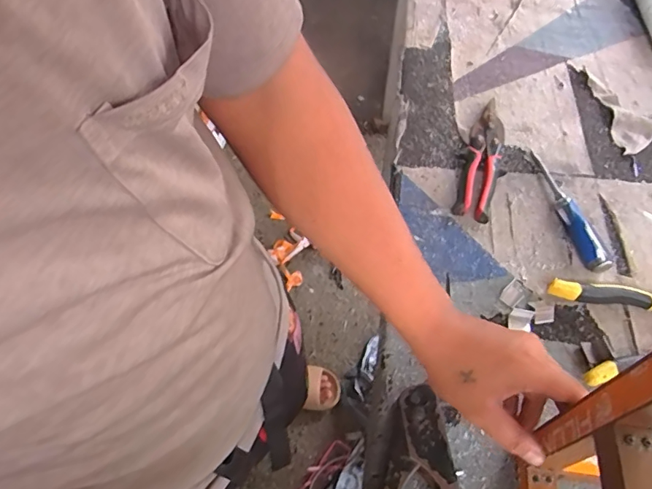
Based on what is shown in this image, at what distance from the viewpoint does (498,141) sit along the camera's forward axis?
0.633 metres

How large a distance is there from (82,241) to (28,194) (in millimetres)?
31

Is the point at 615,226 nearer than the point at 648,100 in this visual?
Yes

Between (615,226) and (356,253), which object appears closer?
(356,253)

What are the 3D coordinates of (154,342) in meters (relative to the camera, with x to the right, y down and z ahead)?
(-0.082, 0.047, 0.231)

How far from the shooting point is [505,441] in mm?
359

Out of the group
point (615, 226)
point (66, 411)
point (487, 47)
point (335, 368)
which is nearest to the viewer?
point (66, 411)

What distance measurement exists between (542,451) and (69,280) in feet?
1.145

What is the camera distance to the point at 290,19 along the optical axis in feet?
0.992

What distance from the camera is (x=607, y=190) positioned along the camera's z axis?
61.7 centimetres

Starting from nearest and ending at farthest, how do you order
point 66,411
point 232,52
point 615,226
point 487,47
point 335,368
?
1. point 66,411
2. point 232,52
3. point 615,226
4. point 487,47
5. point 335,368

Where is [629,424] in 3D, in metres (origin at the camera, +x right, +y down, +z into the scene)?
(0.181, 0.108, 0.273)

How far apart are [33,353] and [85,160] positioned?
81 millimetres

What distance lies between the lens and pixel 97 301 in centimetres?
20.9

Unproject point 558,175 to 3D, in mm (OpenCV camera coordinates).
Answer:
(316, -94, 626)

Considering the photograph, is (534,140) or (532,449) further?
(534,140)

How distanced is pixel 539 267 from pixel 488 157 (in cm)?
17.1

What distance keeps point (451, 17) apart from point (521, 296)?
56.6cm

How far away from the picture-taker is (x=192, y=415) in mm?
273

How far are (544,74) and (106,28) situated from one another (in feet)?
2.493

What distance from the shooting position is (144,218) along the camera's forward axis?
0.721ft

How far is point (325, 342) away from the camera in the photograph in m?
1.321

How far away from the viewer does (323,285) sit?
4.714ft
